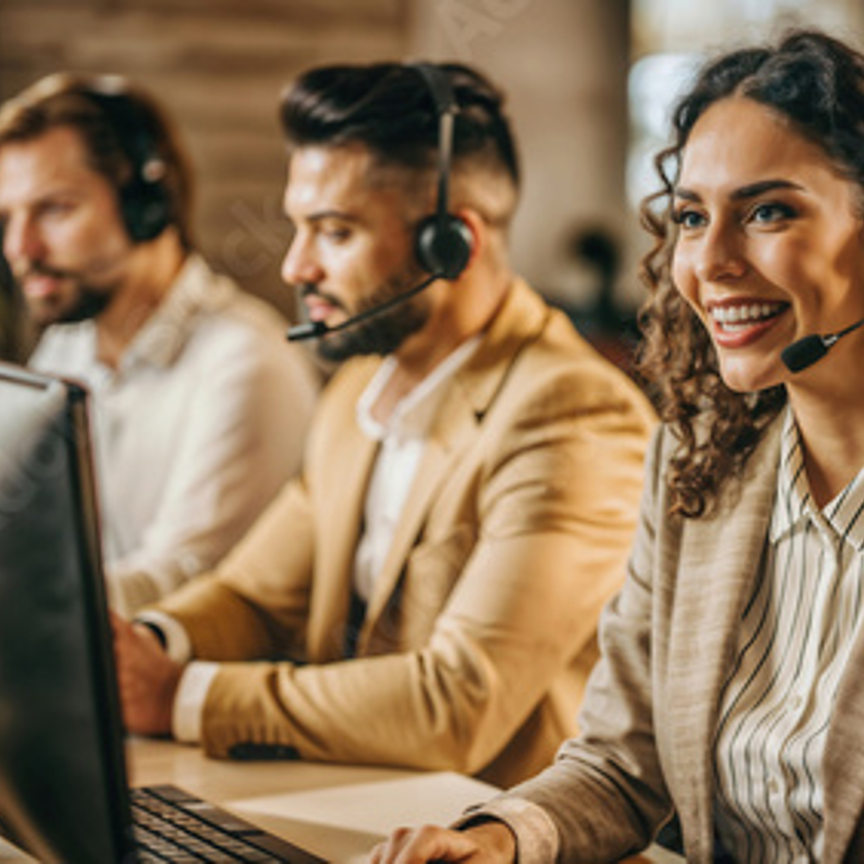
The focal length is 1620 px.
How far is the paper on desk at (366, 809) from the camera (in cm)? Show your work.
Endpoints: (231, 807), (500, 792)
Real span ~ 24.3 cm
Span in the image = sqrt((500 - 231)**2 + (807 - 792)**2) = 269 px
Depth = focal length * real span / span in the image = 1620 * 24.3 / 269 = 146.3 cm
